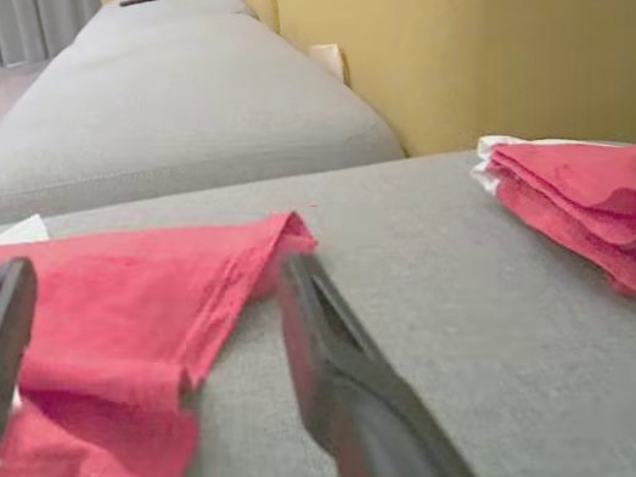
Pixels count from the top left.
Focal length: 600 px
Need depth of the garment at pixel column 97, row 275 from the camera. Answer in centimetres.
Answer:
30.4 cm.
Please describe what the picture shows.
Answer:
The picture shows a dark gripper above a grey upholstered surface, with a red cloth spread out on the left and a folded stack of red fabric on the right.
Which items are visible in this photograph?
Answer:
Red cloths, a grey cushioned surface, gripper fingers
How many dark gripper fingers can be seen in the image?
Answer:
Two gripper fingers
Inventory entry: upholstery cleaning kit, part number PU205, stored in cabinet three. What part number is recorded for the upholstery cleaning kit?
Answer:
The recorded part number is PU205.
